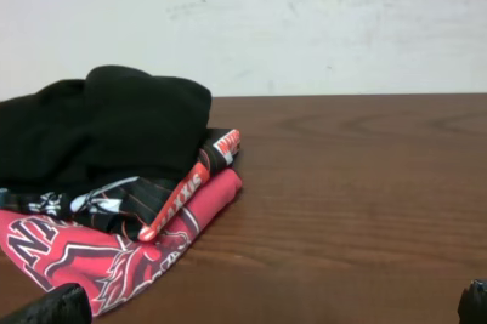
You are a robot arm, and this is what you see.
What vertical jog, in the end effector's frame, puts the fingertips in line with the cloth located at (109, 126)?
The gripper should go 0.042 metres down.

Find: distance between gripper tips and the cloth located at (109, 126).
My estimate: 0.271 metres.

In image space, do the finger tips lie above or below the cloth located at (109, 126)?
In the photo, the finger tips are below the cloth located at (109, 126).

